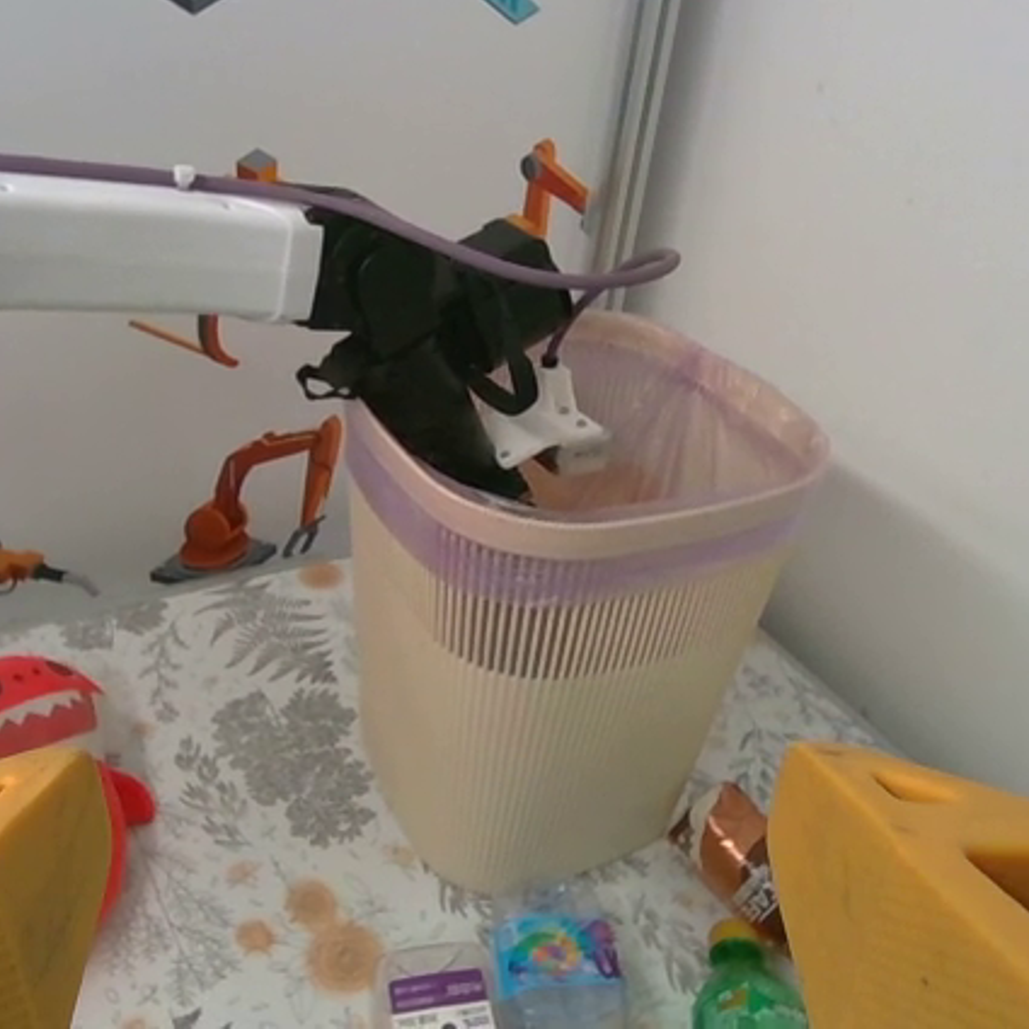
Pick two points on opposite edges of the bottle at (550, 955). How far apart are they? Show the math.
Real size ≈ 6.7 cm
Edge pixels: (495, 955), (616, 955)
Size in pixels = 616 - 495 = 121 px
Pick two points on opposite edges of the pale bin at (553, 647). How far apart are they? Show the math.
Real size ≈ 37.9 cm
Edge pixels: (412, 840), (639, 321)
Size in pixels = √((639 - 412)² + (840 - 321)²) = 566 px
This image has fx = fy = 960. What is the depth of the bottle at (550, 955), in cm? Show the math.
Depth = focal length · real size / size in pixels = 960 · 6.7 / 121 = 53.2 cm
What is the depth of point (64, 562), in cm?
85.6
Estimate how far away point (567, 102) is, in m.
0.865
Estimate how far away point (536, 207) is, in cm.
90.4
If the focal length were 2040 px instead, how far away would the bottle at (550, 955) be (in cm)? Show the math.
Depth = focal length · real size / size in pixels = 2040 · 6.7 / 121 = 113.0 cm
